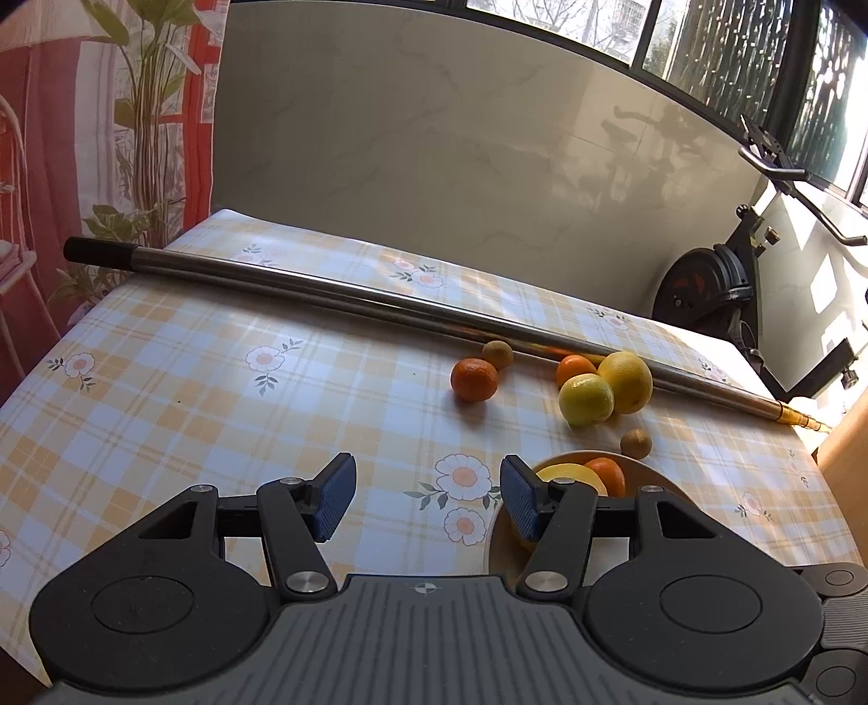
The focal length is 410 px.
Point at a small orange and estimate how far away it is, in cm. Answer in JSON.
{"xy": [474, 378], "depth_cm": 31.0}
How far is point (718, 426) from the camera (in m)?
0.39
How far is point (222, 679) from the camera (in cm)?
3.6
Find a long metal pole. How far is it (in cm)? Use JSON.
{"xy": [444, 319], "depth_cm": 37.7}
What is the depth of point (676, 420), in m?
0.38
